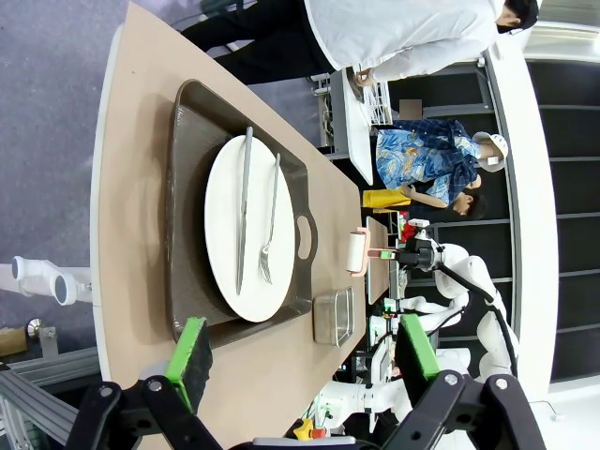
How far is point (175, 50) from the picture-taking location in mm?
341

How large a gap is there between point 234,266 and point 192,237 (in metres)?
0.07

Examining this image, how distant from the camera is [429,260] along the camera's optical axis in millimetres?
939

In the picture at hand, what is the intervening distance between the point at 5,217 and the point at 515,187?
4914 mm

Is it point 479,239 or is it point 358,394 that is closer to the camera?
point 358,394

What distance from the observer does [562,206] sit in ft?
11.74

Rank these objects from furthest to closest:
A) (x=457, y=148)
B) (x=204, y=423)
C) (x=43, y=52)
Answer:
(x=457, y=148), (x=43, y=52), (x=204, y=423)

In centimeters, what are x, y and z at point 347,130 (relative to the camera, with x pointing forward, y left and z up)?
(138.0, -20.5, 41.5)

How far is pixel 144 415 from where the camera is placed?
8.9 centimetres

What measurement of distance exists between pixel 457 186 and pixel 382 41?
3.585 feet

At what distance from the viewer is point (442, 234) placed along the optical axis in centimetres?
443.6

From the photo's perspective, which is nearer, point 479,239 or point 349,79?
point 349,79

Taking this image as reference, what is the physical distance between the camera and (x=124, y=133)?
0.908 ft

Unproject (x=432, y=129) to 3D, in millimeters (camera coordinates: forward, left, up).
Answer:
(1940, -829, 619)

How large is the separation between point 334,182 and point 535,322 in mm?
4274

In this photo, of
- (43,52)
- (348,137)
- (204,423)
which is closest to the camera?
(204,423)

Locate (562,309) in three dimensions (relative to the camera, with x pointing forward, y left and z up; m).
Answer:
(3.523, -3.538, -1.072)

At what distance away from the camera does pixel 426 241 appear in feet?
3.15

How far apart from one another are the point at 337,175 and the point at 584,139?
4.76 metres

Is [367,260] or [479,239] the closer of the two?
[367,260]

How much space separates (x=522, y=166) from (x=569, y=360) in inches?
110.85

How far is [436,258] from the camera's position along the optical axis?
3.154 feet

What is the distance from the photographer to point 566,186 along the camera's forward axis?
11.689 ft
